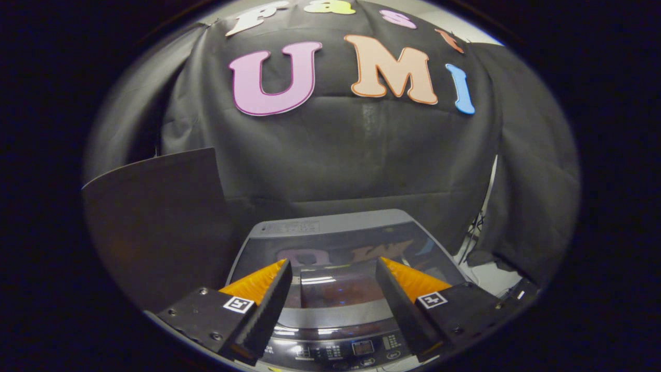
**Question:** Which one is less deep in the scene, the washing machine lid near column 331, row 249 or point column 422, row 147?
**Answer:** the washing machine lid near column 331, row 249

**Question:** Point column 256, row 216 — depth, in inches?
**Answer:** about 22.0 in

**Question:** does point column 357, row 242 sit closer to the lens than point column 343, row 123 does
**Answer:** yes

